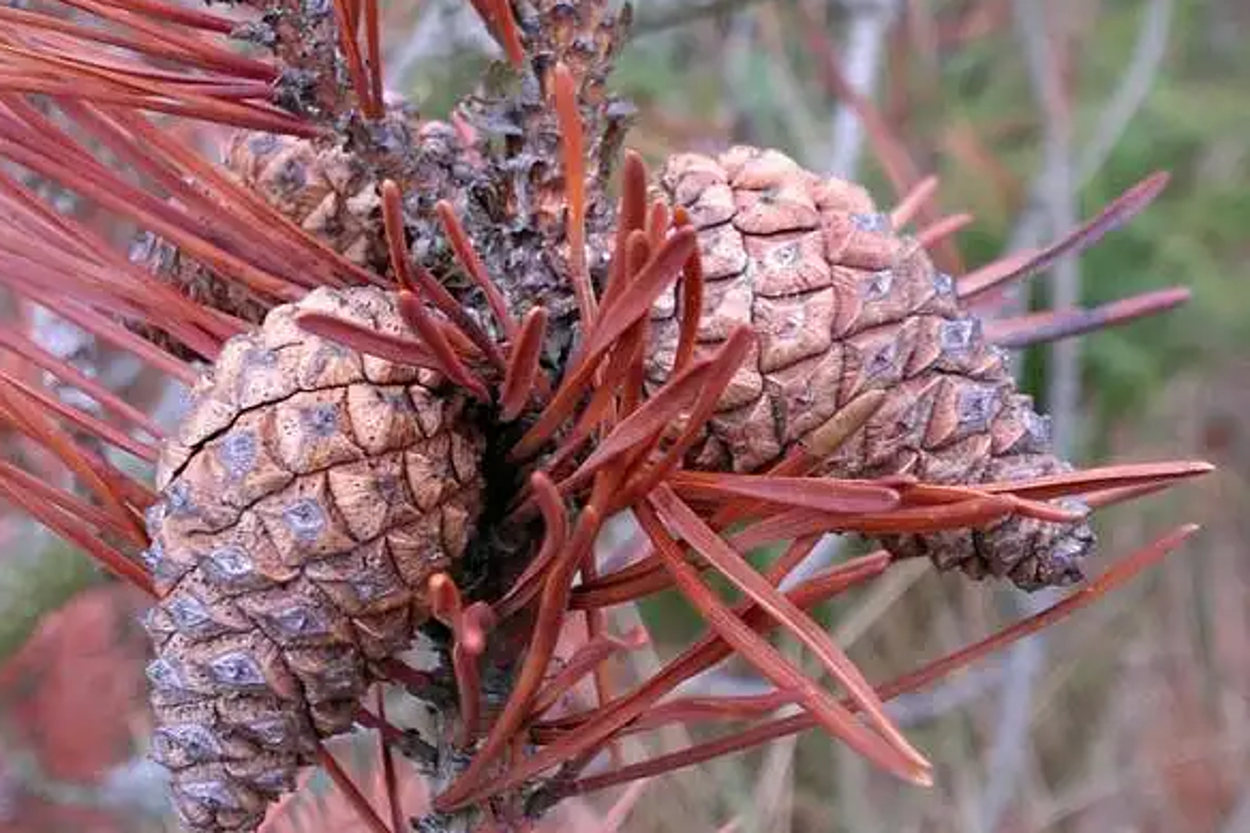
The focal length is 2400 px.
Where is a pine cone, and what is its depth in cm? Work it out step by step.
Position in the image: (294, 551)
Edges: (200, 829), (379, 294)
Span in the image = √((379 - 200)² + (829 - 294)²) = 564 px
Physical span ≈ 4.8 cm
Depth = focal length × physical span / span in the image = 2400 × 4.8 / 564 = 20.4 cm
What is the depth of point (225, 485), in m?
0.203
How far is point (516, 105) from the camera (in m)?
0.216
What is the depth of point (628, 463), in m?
0.195
